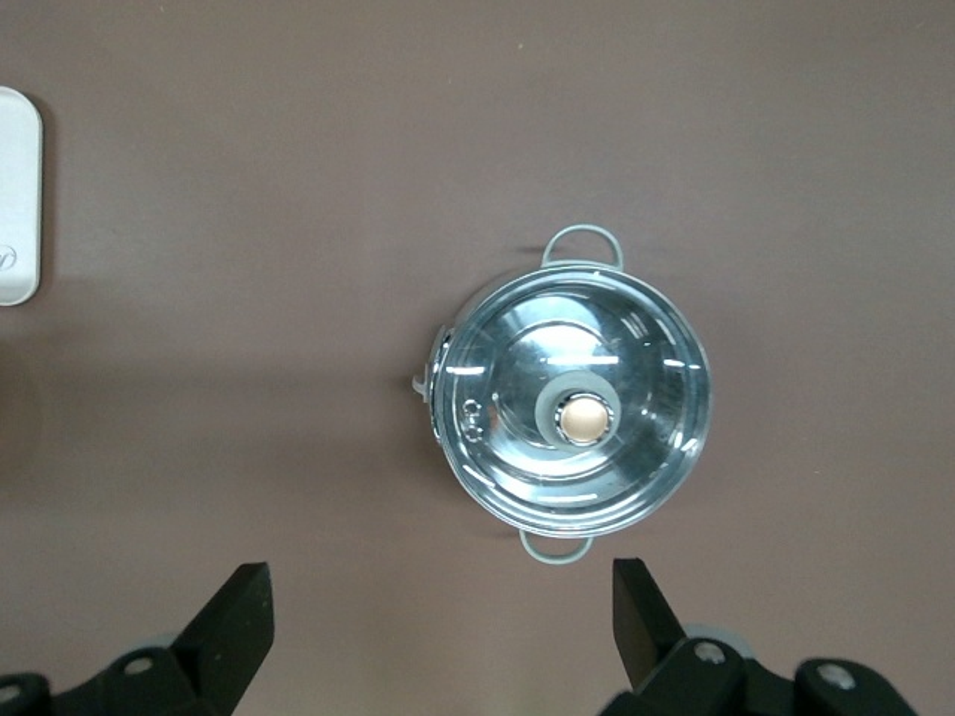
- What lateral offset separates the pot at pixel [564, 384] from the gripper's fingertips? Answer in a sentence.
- The sideways correction needed to align the end effector with the pot is 82 mm to the right.
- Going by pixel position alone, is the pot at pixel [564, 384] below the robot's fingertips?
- No.
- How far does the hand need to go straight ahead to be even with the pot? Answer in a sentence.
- The axial distance from the jaws to the pot is 309 mm.
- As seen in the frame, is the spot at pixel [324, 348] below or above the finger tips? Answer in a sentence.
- In the frame, the spot at pixel [324, 348] is above the finger tips.
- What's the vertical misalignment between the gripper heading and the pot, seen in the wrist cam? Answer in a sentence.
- On the wrist cam picture, the pot is away from where the fingers aim, vertically, by 5 mm up.
